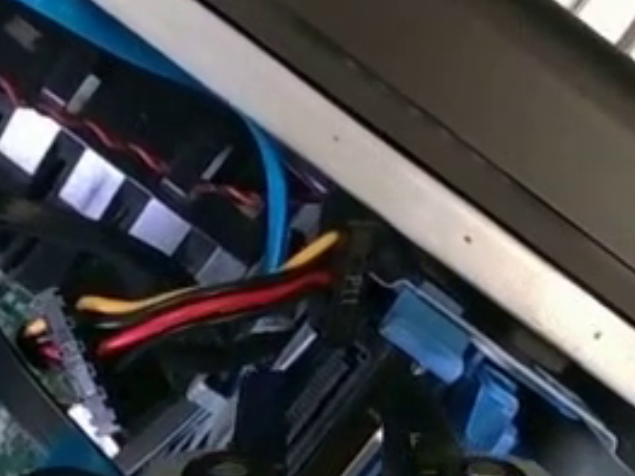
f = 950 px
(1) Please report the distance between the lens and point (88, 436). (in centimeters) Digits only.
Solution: 15
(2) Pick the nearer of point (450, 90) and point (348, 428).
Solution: point (450, 90)
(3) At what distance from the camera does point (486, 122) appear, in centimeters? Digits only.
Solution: 16
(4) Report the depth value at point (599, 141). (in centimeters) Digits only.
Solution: 16
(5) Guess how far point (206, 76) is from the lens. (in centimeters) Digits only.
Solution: 16
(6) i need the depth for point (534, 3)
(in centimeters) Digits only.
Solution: 16
